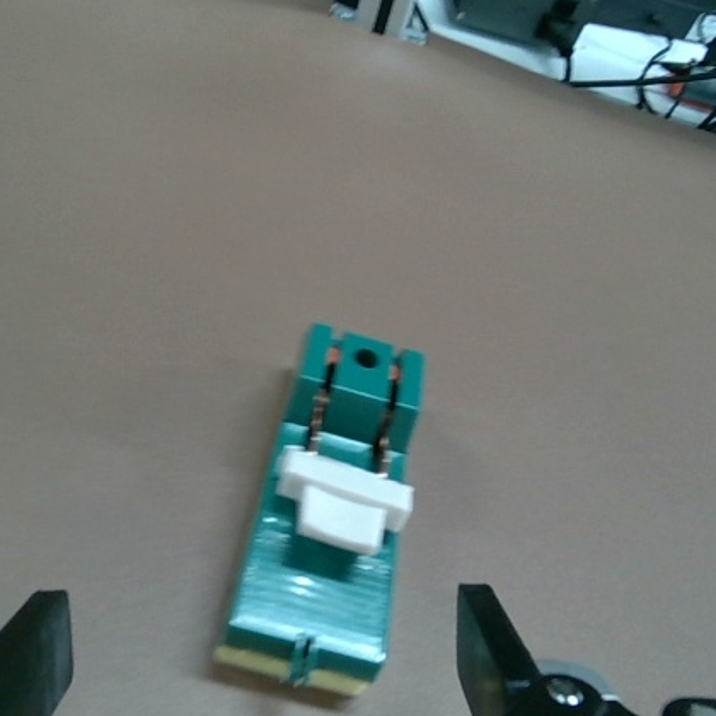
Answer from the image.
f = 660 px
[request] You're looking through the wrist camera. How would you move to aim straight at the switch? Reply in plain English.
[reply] Getting the TCP in line with the switch takes 1.5 cm right and 1.7 cm up.
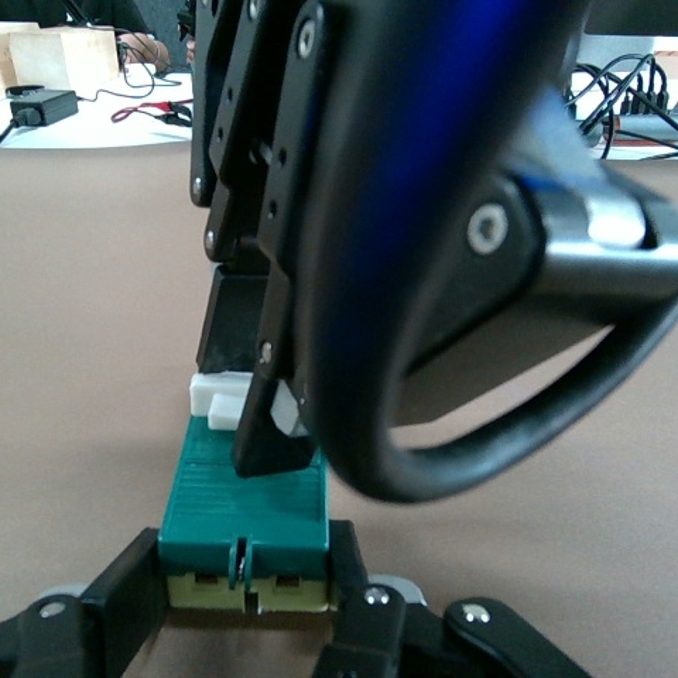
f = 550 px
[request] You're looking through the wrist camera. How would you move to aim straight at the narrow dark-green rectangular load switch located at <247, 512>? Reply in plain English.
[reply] Getting the TCP in line with the narrow dark-green rectangular load switch located at <247, 512> takes 0.2 cm right and 2.3 cm up.
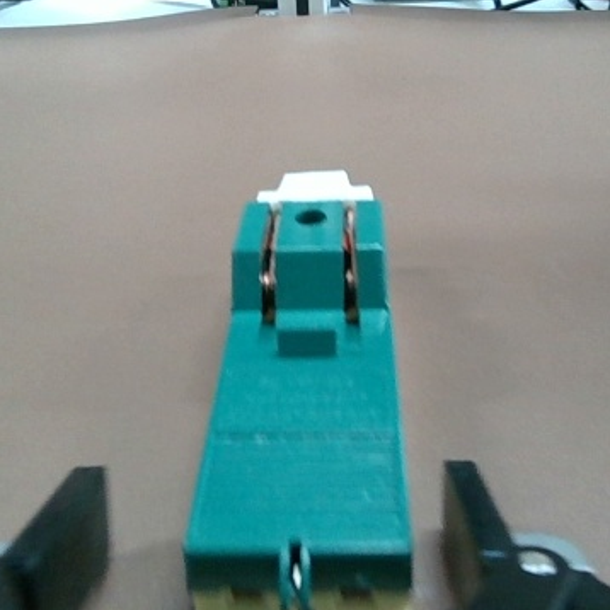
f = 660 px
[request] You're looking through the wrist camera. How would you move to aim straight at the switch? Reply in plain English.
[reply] Getting the TCP in line with the switch takes 0.7 cm right and 3.0 cm up.
